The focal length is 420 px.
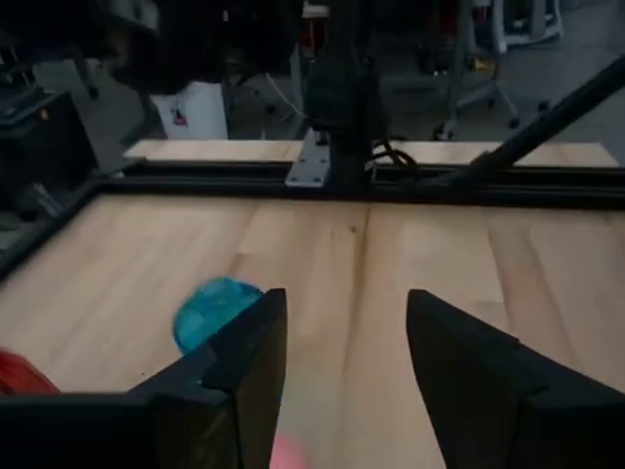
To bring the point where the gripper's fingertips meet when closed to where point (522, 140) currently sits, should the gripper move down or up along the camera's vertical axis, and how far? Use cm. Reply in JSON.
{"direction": "up", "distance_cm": 12.4}

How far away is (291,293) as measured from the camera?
410mm

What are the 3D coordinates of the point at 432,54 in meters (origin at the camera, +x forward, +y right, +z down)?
(2.694, 0.770, -1.155)

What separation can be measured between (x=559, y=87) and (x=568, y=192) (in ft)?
9.931

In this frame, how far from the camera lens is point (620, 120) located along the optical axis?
8.087 ft

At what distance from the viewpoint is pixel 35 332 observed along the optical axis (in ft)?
1.293

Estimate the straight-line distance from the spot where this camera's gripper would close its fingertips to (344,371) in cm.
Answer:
24.2

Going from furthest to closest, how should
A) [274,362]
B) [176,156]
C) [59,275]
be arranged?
[176,156]
[59,275]
[274,362]

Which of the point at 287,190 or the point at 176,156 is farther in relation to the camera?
the point at 176,156

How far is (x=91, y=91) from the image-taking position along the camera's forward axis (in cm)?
354.6

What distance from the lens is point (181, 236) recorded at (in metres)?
0.505

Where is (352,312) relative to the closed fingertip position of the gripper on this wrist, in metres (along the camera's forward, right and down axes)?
(0.276, 0.026, 0.051)

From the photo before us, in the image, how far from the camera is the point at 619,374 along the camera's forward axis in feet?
1.025

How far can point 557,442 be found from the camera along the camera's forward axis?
5.2cm

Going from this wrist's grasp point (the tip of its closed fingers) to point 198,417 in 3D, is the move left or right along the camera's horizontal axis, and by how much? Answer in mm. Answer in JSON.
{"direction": "left", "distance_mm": 23}

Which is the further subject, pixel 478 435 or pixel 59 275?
pixel 59 275

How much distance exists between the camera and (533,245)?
43.9 cm

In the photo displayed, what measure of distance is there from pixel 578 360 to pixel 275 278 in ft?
0.895

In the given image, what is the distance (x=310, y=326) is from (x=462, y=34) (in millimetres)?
2421

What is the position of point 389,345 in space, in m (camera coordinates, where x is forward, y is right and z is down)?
(0.352, 0.065, 0.093)

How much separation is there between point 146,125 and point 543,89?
9.255ft

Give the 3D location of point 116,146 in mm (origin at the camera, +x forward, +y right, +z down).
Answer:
(2766, -1288, -577)

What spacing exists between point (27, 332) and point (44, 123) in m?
1.967

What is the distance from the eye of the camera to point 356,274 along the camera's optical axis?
42.6 cm

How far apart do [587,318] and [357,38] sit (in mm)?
343

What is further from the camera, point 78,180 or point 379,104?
point 78,180

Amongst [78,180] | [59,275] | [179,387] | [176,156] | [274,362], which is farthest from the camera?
[78,180]
